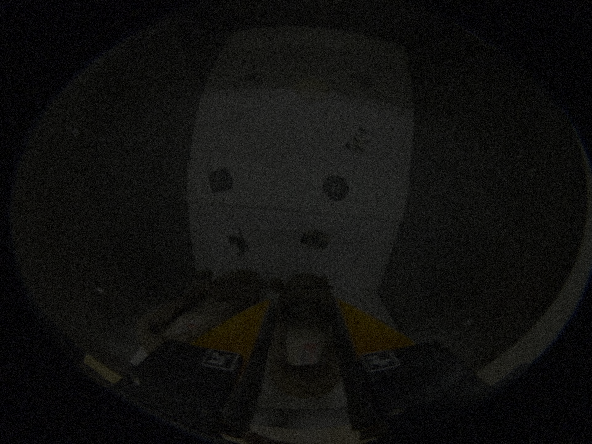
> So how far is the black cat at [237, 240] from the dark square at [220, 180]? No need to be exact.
0.11 meters
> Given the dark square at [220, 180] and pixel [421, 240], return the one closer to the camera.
Pixel [421, 240]
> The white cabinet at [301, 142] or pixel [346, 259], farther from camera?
Pixel [346, 259]
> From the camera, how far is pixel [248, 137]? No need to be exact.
0.27 meters
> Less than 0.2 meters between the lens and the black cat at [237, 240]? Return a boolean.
False
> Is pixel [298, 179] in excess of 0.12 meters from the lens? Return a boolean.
True
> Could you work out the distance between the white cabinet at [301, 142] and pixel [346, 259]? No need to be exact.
0.22 meters
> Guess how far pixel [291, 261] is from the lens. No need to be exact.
0.32 meters
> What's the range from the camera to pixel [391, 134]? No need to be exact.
0.26 meters
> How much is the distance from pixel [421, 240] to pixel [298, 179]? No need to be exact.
0.20 meters
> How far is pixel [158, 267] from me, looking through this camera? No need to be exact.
0.22 meters
